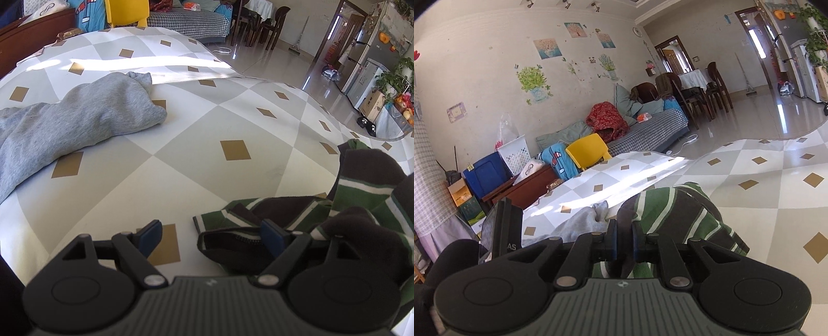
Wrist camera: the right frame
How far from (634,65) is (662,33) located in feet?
6.137

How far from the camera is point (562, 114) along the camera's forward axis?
1846 mm

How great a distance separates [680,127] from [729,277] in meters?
2.244

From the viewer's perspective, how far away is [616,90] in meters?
2.387

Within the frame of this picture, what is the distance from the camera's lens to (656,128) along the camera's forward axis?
178.5 cm

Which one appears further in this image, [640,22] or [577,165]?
[640,22]

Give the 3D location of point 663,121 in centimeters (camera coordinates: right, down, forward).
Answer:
(42.6, -60.0, 189.9)

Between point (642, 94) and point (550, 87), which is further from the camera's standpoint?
point (642, 94)

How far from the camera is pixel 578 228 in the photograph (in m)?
0.479

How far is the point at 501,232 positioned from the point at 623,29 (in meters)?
3.876

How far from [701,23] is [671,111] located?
10.712 ft

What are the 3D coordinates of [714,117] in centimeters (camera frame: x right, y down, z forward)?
(140.0, -94.7, 258.5)

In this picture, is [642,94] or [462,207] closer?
[462,207]

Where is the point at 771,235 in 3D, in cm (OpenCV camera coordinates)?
(24.2, 9.0, 23.5)

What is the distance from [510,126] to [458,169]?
0.598 meters

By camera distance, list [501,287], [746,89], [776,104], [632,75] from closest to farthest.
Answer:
[501,287], [776,104], [632,75], [746,89]

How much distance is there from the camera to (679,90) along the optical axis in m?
2.164

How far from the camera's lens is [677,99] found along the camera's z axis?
2.253m

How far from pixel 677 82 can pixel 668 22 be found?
9.108ft

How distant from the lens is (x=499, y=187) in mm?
984

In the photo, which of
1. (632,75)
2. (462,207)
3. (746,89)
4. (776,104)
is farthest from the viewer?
(746,89)

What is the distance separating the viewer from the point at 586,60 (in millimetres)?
2123

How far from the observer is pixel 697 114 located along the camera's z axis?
252.6 centimetres
